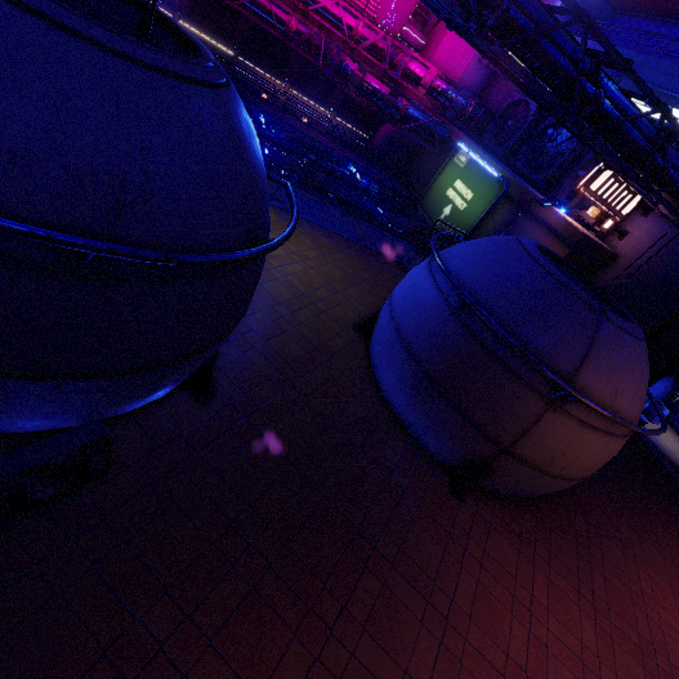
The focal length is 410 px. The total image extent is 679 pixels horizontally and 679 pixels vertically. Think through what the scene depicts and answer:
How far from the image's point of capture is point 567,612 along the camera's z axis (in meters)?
9.39

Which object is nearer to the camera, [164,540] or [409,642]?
[164,540]

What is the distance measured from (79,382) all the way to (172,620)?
3.32 metres

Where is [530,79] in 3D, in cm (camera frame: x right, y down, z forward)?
(604, -825, 1294)

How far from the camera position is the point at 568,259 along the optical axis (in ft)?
73.6

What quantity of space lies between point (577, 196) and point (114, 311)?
22.0 meters

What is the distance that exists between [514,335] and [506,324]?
1.01ft

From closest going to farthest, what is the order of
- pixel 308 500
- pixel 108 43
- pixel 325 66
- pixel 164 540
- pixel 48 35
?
1. pixel 48 35
2. pixel 108 43
3. pixel 164 540
4. pixel 308 500
5. pixel 325 66

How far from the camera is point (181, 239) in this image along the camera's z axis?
5129 mm

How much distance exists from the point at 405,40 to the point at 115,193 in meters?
43.3

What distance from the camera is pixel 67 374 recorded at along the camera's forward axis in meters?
5.06

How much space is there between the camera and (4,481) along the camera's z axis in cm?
478

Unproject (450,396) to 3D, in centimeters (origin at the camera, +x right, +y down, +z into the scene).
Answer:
(261, 133, 973)

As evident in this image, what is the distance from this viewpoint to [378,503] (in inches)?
343

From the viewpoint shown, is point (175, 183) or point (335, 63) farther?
point (335, 63)

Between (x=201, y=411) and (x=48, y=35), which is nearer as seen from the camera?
(x=48, y=35)

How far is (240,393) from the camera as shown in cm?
880

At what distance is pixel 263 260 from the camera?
763cm

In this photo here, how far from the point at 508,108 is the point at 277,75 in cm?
2062

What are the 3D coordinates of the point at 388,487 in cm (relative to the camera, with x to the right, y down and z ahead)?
(109, 328, 917)

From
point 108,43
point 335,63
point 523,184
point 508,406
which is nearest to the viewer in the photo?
point 108,43

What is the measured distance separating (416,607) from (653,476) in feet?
54.1

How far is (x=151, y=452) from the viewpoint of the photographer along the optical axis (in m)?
6.85
